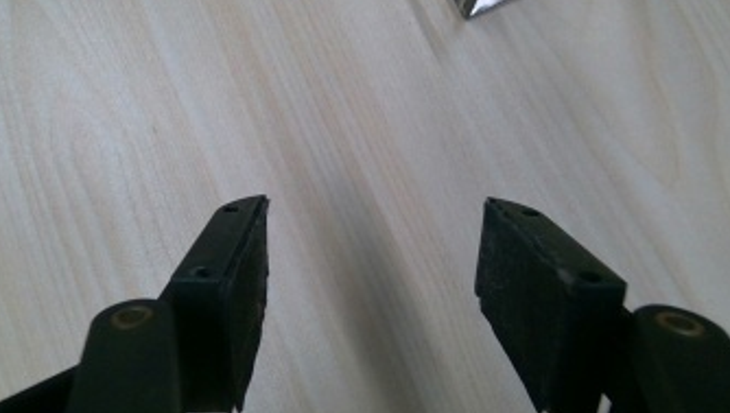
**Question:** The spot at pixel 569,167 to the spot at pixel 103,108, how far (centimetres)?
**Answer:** 15.1 cm

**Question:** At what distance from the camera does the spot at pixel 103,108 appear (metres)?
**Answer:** 0.147 m

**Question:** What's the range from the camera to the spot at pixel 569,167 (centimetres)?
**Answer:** 15.5 cm

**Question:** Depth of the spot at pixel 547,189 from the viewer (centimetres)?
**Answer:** 15.4 cm

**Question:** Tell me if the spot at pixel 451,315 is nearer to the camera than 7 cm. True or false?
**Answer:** false

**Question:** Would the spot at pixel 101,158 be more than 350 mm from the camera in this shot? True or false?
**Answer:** false

